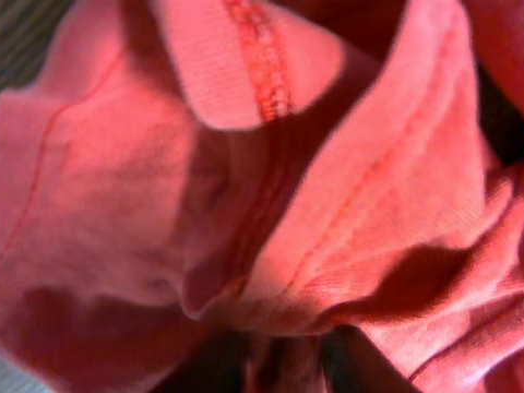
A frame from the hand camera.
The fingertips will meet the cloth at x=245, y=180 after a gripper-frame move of one centimetre left, four centimetres up and zero centimetres forward.
